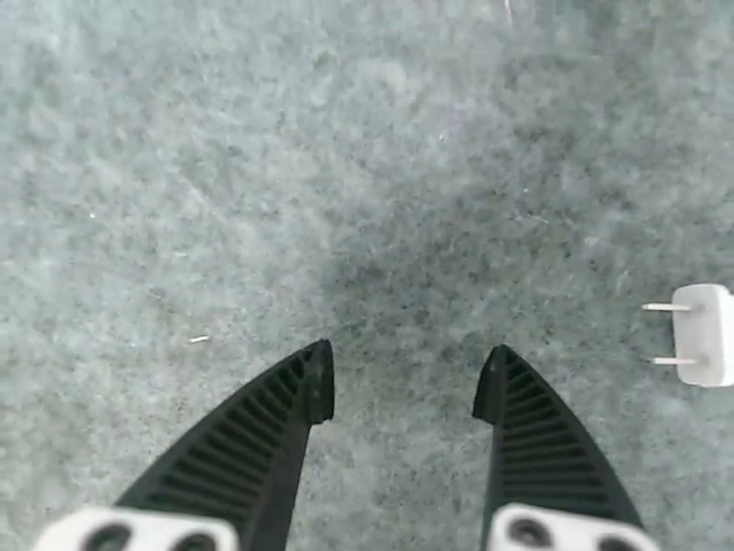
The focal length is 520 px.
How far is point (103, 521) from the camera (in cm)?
7.1
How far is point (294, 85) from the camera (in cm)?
13.2
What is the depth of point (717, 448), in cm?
14.1
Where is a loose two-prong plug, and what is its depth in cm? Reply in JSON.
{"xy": [702, 335], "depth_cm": 12.8}
